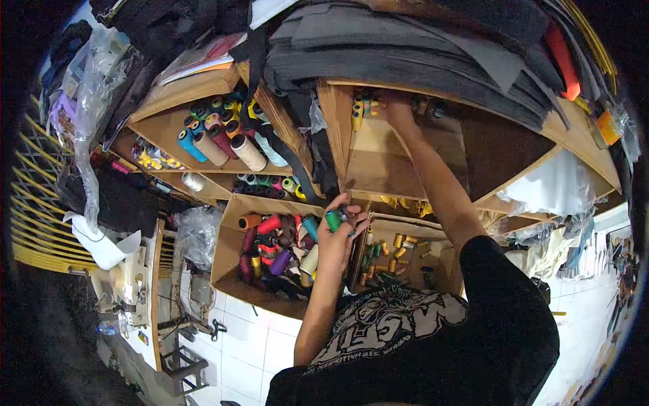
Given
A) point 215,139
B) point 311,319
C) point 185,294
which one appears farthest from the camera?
point 185,294

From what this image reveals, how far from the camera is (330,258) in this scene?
35.8 centimetres

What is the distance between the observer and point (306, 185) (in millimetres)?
442

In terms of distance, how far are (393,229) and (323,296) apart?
60.8 cm

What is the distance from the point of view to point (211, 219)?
3.506 ft

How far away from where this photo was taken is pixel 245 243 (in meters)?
0.823

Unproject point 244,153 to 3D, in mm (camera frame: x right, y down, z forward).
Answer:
(-180, -117, 405)

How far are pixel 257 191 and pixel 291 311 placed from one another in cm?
42.9

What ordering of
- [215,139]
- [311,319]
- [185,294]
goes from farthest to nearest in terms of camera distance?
[185,294] > [215,139] > [311,319]

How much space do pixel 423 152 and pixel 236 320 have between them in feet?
5.488

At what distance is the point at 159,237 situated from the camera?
78.9 cm

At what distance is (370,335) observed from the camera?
250 mm

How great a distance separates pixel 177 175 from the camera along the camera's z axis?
77.0 centimetres

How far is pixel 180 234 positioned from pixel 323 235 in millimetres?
1215

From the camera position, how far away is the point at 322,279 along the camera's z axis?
356mm

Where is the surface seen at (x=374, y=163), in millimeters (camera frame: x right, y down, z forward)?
(107, -108, 480)

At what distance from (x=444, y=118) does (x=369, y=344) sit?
58.8 centimetres

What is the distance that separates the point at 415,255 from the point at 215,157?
2.768 feet

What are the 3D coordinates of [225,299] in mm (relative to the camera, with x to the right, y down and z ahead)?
(-821, 725, 1391)

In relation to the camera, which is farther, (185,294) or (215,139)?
(185,294)

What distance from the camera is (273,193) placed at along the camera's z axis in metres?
0.703

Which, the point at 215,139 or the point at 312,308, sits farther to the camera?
the point at 215,139
